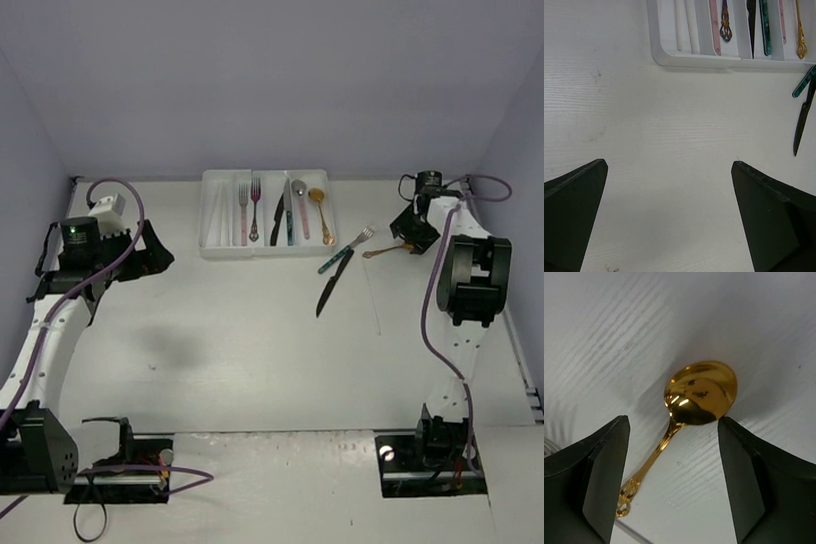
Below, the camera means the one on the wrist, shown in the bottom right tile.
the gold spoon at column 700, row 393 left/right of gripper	Right
